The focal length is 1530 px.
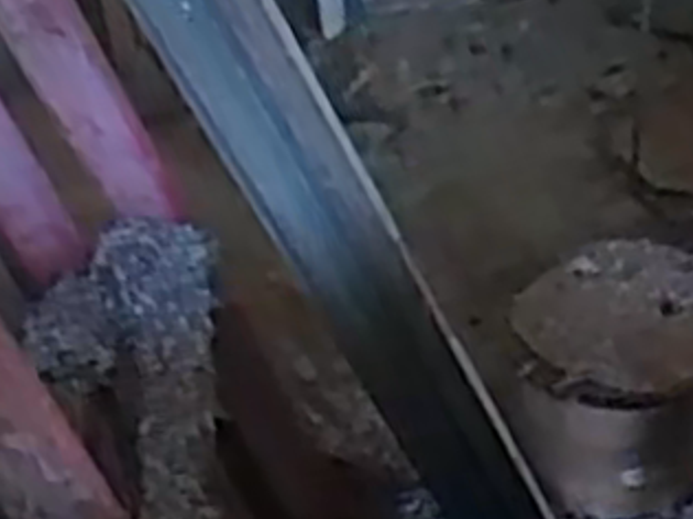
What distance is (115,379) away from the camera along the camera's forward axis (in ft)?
3.860

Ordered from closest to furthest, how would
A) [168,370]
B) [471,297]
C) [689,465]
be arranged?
[168,370]
[689,465]
[471,297]

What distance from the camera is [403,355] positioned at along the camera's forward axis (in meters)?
1.130

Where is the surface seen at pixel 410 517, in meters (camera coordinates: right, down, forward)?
(0.069, 0.279, 1.661)

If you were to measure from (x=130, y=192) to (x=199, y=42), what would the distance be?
29.0 centimetres

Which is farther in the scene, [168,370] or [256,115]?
[168,370]

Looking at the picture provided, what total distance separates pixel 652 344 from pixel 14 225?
698mm

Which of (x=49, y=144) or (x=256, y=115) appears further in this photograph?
(x=49, y=144)

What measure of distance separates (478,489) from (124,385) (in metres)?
0.287

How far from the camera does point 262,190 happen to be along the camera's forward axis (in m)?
1.030

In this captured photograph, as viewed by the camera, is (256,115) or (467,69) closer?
(256,115)

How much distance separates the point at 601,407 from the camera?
1590mm

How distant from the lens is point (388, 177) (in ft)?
7.257

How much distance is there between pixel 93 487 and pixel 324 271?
290 mm

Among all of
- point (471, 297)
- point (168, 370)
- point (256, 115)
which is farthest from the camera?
point (471, 297)

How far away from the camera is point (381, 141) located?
231.1 centimetres

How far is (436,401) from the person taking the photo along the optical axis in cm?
116.1

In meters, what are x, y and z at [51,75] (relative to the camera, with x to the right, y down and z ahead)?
(-0.220, -0.137, 1.148)

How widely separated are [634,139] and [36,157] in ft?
4.102

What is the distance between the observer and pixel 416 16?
2.732m

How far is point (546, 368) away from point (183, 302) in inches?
20.39

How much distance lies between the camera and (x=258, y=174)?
1.021m

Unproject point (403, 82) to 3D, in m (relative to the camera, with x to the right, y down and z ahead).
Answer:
(0.093, -0.287, 2.475)
